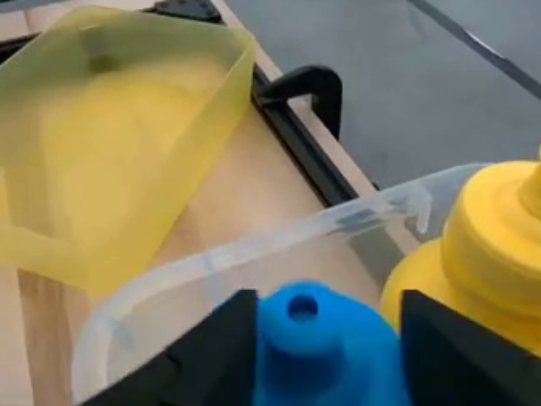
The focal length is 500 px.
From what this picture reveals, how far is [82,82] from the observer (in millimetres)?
509

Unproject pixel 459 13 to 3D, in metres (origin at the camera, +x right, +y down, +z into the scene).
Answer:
(0.892, -0.892, 2.382)

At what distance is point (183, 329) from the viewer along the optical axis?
0.171 metres

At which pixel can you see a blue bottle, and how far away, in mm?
(320, 394), 93 mm

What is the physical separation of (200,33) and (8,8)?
8.201ft

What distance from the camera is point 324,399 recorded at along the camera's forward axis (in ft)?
0.306

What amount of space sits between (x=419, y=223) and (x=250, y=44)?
291 millimetres

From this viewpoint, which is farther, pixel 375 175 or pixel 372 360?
pixel 375 175

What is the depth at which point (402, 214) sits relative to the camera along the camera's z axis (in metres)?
0.191

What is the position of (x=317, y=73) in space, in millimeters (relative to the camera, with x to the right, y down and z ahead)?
(42, -115, 456)

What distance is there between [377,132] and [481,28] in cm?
91.2

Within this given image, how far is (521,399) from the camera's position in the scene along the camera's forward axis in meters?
0.059

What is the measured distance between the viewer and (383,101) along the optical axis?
1.926 meters

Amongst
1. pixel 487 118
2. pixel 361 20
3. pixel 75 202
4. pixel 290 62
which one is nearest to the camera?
pixel 75 202

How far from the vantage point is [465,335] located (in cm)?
7.9

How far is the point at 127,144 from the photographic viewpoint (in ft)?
1.494

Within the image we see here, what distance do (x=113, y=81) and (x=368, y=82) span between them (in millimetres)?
1624

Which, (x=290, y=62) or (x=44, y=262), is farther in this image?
(x=290, y=62)

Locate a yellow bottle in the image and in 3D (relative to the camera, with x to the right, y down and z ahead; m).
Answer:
(529, 270), at (0.066, 0.017, 0.125)
